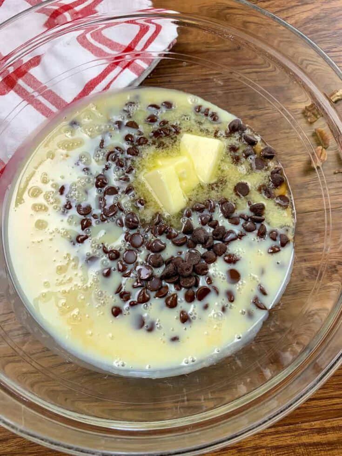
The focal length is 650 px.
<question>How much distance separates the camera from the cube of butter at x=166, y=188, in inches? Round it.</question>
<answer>I'd say 16 inches.</answer>
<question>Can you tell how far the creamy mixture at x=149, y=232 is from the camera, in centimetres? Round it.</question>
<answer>It's 41 centimetres away.</answer>
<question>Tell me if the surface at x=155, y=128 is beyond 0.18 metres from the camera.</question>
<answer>yes</answer>
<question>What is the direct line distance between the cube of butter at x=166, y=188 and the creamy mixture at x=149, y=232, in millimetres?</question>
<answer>Around 30 millimetres.</answer>
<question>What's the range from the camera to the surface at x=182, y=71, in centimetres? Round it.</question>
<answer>Around 45 centimetres.</answer>
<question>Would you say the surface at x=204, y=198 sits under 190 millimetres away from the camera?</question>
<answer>no</answer>
